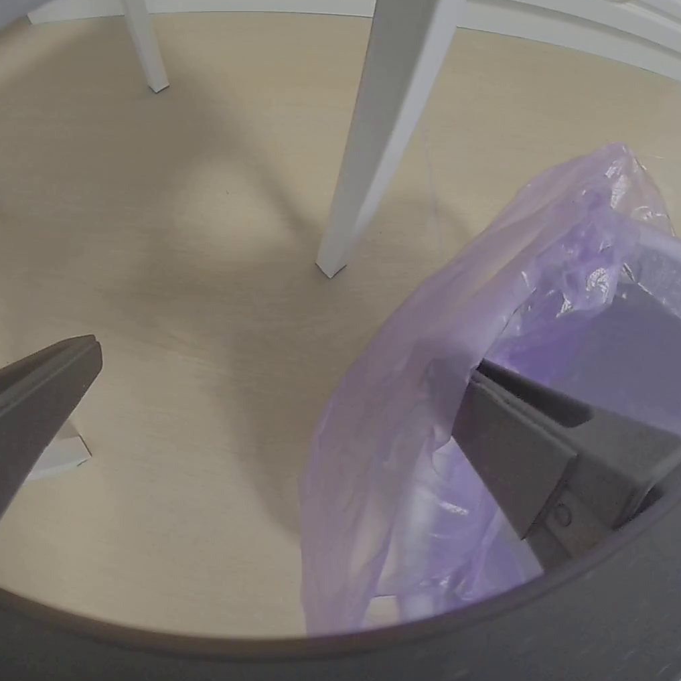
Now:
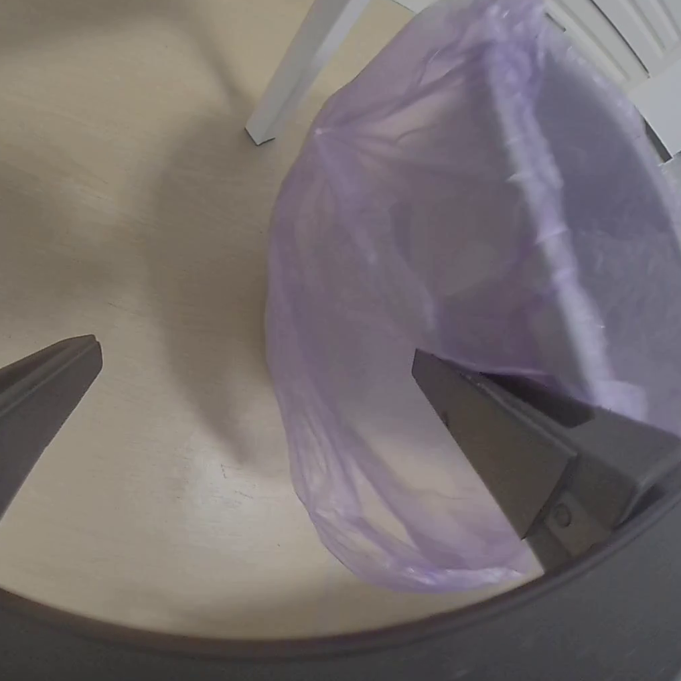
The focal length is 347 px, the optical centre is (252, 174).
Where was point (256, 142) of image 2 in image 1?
[328, 276]
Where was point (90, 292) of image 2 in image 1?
[207, 443]
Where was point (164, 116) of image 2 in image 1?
[239, 272]
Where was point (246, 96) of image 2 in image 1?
[311, 225]
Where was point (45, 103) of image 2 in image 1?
[137, 284]
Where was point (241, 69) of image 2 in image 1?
[301, 194]
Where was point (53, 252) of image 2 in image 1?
[173, 415]
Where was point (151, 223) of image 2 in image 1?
[246, 378]
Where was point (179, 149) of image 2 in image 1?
[259, 302]
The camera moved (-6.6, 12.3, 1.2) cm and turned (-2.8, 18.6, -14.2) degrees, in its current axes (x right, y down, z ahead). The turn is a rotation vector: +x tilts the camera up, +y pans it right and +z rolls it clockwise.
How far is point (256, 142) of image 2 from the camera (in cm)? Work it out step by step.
Same point in image 1: (328, 276)
Lens distortion: small
With the camera's turn undone = (328, 276) rotated by (2.8, -18.6, 14.2) degrees = (190, 259)
Shift in y = 259 - 142 = 117 px
Pixels from centre = 259 - 174 = 85 px
Depth = (focal length * move down - pixels from centre * move ahead) / shift = (347 * 12.3 - 85 * 1.2) / 117 = (4268.1 - 102) / 117 = 4166.1 / 117 = 35.6 cm
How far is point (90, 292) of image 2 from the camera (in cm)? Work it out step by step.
Same point in image 1: (207, 443)
Lens distortion: too large to triangulate
Depth ≈ 23.6 cm
